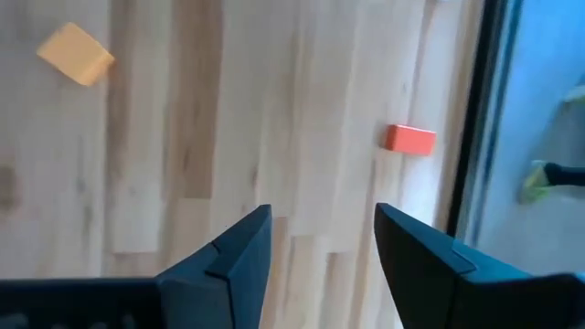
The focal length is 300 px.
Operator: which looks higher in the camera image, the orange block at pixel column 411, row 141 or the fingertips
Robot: the orange block at pixel column 411, row 141
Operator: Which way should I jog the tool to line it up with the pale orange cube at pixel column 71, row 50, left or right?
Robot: left
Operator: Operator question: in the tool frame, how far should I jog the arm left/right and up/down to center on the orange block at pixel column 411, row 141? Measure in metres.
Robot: right 0.124 m / down 0.041 m
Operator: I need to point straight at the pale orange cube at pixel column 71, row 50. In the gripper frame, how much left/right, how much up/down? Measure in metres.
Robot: left 0.165 m / up 0.058 m
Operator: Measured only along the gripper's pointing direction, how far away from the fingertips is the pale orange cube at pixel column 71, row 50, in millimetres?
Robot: around 119 mm
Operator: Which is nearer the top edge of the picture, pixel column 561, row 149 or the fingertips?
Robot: pixel column 561, row 149
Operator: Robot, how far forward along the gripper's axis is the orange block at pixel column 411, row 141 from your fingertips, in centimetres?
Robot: around 24.2 cm
